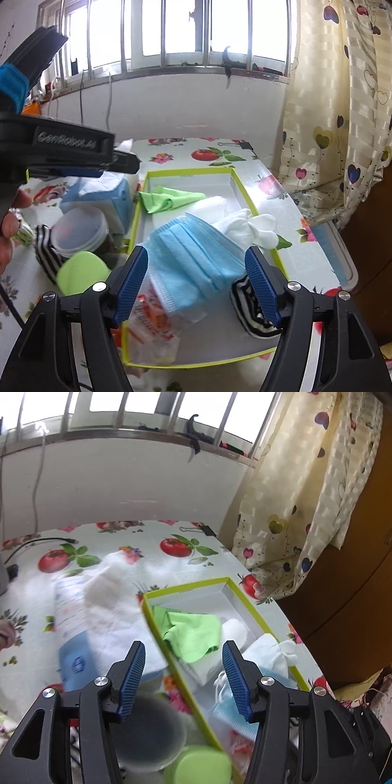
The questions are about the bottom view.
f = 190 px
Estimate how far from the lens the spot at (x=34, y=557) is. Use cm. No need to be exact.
25 cm.
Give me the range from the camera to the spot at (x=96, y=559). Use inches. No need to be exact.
11 in.
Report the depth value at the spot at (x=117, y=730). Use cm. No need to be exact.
10 cm.
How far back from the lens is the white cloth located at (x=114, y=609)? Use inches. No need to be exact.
6 in.
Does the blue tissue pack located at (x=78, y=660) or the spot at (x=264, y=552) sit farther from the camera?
The spot at (x=264, y=552).
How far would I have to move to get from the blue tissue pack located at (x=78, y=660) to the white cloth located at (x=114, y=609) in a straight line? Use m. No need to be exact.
0.06 m.
